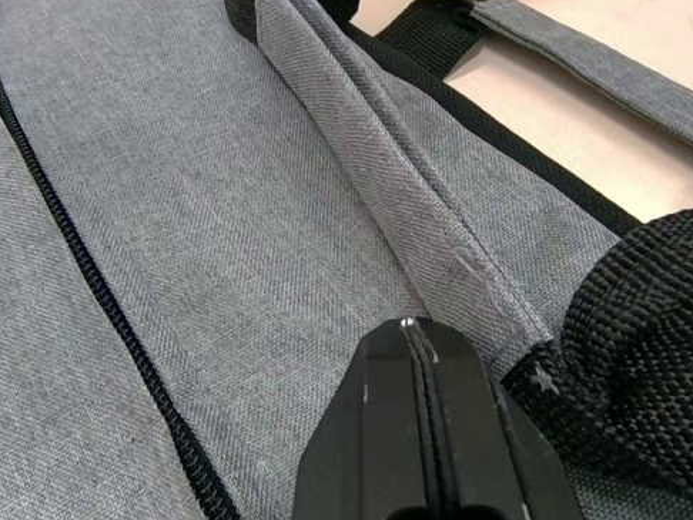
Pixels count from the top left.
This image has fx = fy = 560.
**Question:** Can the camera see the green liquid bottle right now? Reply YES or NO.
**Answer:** NO.

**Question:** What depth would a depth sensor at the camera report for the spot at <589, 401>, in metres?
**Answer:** 0.076

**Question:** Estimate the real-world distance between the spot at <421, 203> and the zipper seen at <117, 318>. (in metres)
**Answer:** 0.059

